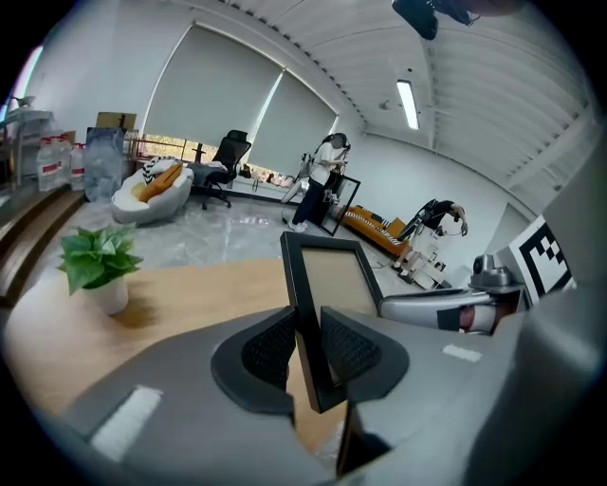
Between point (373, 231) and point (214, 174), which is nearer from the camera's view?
point (214, 174)

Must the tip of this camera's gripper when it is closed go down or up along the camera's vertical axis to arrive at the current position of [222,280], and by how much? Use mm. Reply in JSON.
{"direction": "down", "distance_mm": 54}

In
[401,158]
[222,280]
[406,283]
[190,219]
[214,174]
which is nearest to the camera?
[222,280]

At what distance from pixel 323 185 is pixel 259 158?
1.408 metres

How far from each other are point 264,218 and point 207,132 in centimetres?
158.9

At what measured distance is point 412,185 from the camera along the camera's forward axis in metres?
2.709

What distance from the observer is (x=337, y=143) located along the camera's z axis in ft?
5.370

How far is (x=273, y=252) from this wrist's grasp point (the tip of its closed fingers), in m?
1.310

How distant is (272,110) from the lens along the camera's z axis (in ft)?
6.286

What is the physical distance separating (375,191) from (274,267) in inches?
142.15

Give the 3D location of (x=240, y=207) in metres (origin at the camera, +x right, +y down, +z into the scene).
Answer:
(-0.960, -0.484, 1.993)

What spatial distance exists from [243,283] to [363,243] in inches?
112.56

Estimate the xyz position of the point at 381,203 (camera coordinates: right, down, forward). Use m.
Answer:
(1.879, -0.891, 3.212)

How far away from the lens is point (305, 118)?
233.0cm

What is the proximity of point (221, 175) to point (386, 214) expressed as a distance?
3426mm

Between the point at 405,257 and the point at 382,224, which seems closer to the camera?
the point at 405,257

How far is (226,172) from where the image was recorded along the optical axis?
1.559m

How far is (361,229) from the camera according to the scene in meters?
3.014

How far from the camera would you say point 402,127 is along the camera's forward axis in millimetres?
2329

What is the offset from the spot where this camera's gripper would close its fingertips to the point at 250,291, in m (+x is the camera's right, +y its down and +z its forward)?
(-0.151, 0.084, 0.241)

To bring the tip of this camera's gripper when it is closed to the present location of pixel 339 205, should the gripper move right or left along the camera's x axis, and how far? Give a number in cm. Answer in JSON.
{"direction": "right", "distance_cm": 56.3}

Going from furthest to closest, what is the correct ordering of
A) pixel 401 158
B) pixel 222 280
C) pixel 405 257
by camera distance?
1. pixel 401 158
2. pixel 405 257
3. pixel 222 280

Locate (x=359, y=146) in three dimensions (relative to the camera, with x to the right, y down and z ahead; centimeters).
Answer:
(149.4, -254.5, 336.0)

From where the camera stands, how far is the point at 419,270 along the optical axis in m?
2.107

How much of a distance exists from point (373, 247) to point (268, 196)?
2.439 meters

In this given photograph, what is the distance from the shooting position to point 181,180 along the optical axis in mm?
1002

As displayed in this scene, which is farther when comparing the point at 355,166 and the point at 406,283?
the point at 355,166
